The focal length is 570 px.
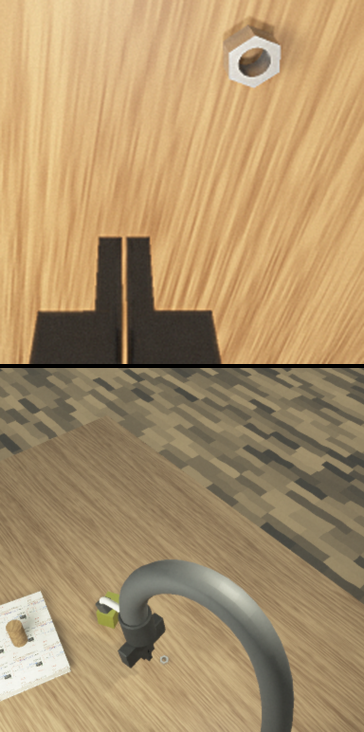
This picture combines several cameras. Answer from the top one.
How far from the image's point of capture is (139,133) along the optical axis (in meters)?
0.240

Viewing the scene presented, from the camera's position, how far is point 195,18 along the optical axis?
21.1 cm

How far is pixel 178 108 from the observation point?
236 mm

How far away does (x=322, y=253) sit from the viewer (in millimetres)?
308

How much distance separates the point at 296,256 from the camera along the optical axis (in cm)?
30.6

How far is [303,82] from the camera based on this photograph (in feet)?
0.780
